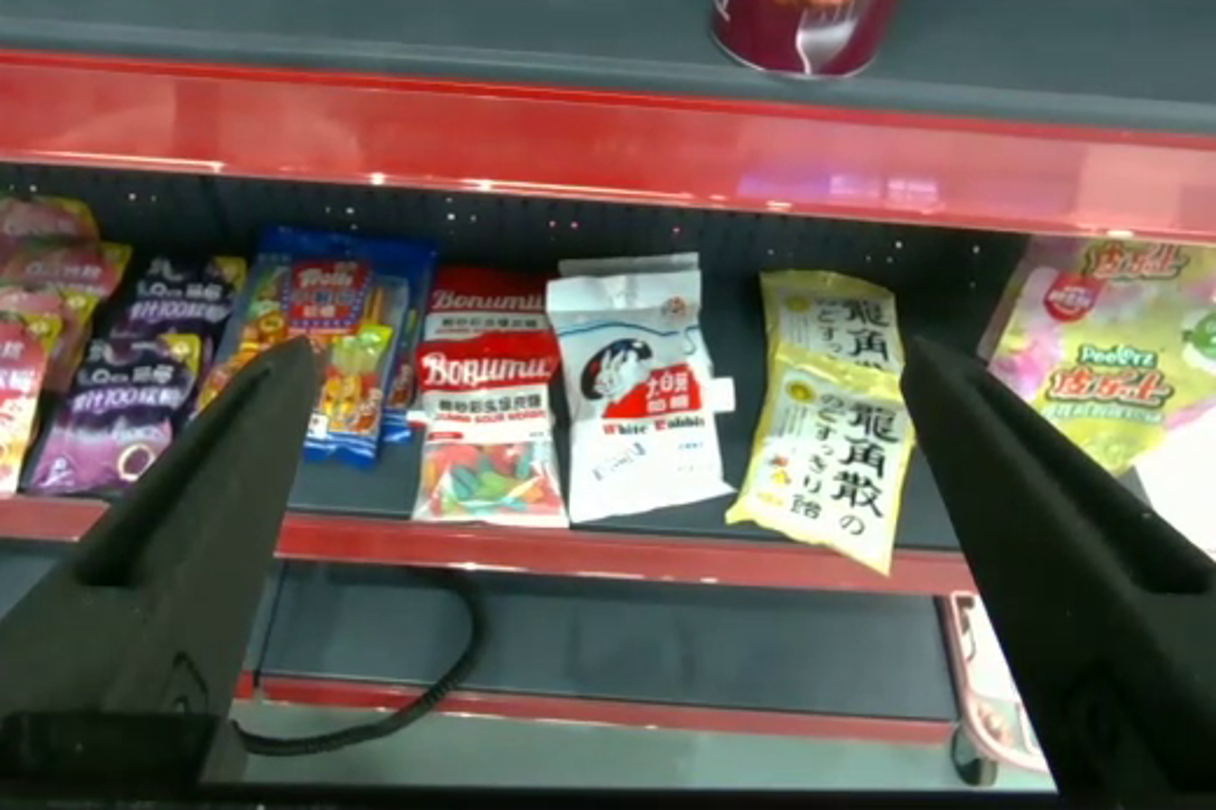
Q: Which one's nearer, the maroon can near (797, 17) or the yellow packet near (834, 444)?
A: The maroon can is closest.
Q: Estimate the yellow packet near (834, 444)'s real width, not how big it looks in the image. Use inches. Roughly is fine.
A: Probably around 5 inches.
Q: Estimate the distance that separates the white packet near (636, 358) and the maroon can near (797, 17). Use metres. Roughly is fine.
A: It comes to 0.41 metres.
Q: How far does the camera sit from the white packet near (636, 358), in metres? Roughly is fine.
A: About 0.67 metres.
